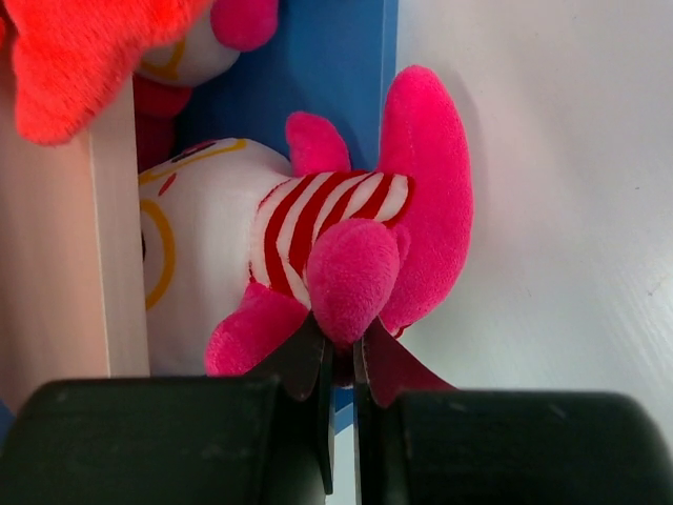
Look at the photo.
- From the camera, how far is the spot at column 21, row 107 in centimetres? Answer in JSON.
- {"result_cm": 8}
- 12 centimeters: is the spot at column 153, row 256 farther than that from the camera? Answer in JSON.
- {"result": true}
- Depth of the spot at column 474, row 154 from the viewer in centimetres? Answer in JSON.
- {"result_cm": 18}
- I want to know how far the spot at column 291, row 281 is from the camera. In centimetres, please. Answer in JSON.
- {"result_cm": 15}
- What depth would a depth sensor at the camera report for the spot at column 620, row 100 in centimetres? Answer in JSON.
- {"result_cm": 15}
